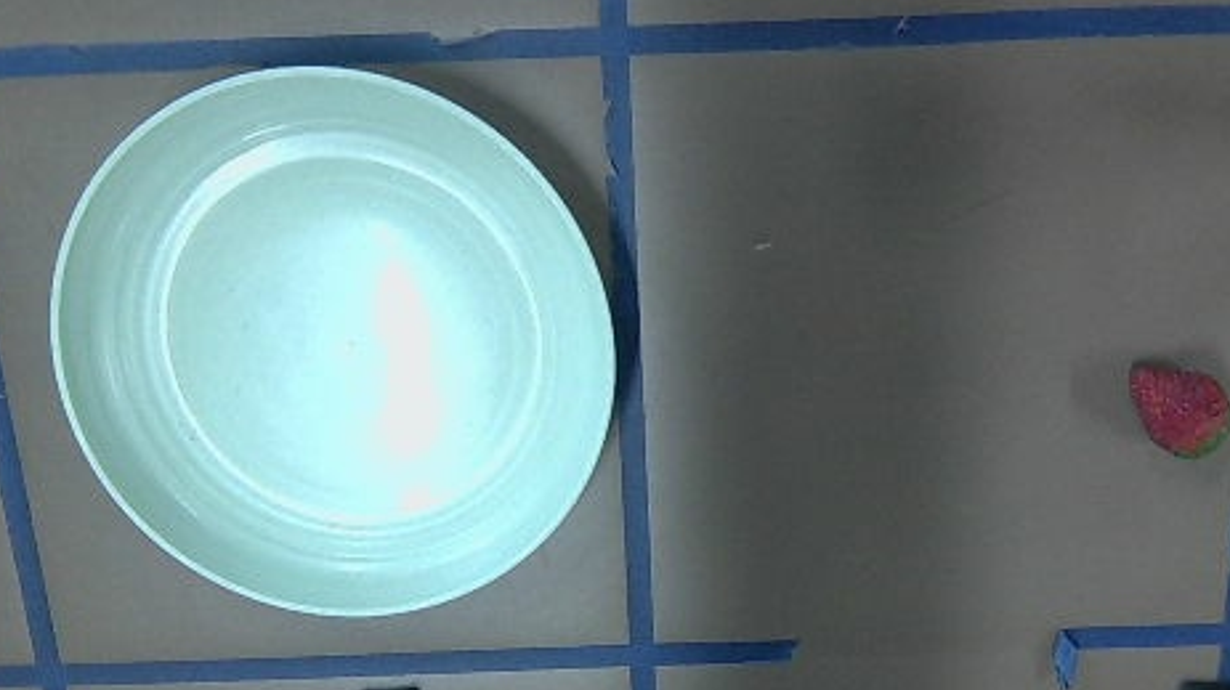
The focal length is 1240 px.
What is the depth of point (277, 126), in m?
0.429
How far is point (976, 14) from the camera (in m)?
0.432
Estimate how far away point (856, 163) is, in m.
0.447
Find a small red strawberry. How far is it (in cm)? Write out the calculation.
Location: (1183, 407)
Endpoints: (1182, 370), (1182, 455)
Span in the image = 455 − 370 = 85 px
True span ≈ 3.1 cm
Distance from the camera = focal length × true span ÷ span in the image = 1240 × 3.1 ÷ 85 = 45.2 cm
